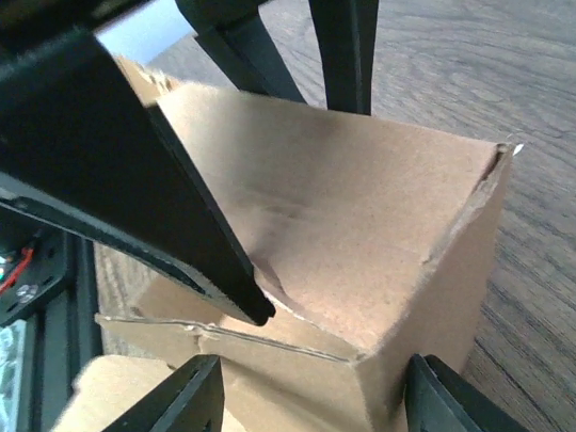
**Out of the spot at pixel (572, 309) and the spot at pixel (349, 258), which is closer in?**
It looks like the spot at pixel (349, 258) is nearer.

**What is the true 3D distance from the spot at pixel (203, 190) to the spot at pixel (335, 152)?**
Looks like 4.5 cm.

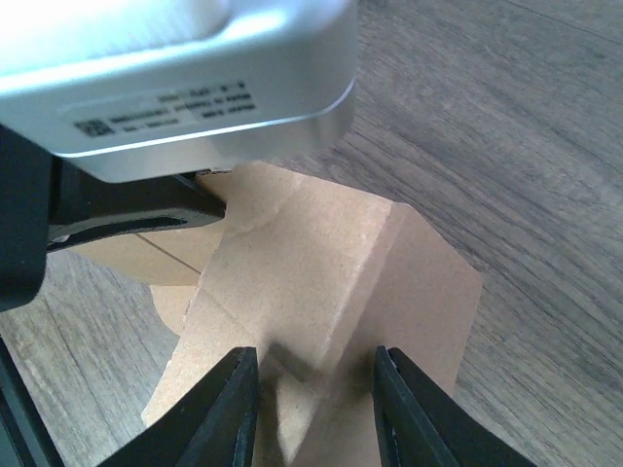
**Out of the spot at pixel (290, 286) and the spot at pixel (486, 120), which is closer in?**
It looks like the spot at pixel (290, 286) is nearer.

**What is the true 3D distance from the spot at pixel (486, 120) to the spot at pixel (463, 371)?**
Looks like 17.0 cm.

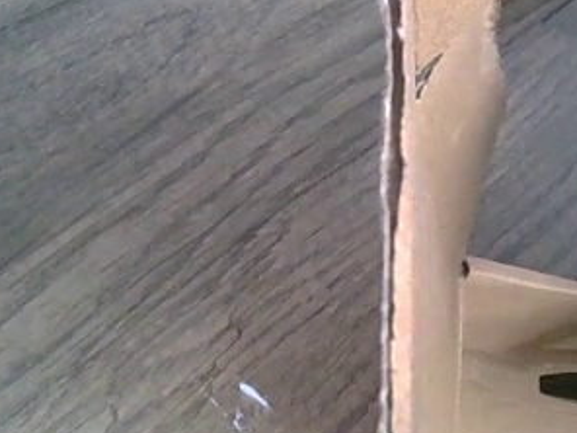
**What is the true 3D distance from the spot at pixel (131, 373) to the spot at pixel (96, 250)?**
Looks like 4.0 cm.

